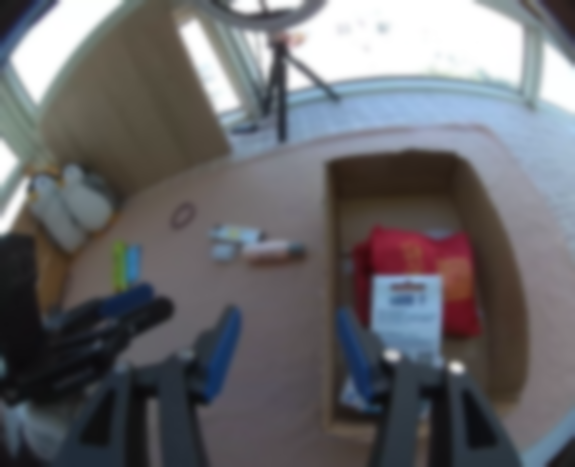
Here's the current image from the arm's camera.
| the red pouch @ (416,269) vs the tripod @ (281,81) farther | The tripod. |
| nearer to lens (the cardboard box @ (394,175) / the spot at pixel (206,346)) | The spot at pixel (206,346). |
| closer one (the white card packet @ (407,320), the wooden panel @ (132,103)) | The white card packet. |
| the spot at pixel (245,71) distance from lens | 40.3 cm. |
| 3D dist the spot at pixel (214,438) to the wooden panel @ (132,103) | 59.5 cm. |
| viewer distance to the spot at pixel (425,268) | 15.8 cm. |
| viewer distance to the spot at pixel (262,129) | 46.3 cm. |
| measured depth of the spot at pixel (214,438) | 16.2 cm. |
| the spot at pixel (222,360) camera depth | 7.7 cm. |
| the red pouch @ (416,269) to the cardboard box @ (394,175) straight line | 12.8 cm. |
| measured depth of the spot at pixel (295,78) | 47.1 cm. |
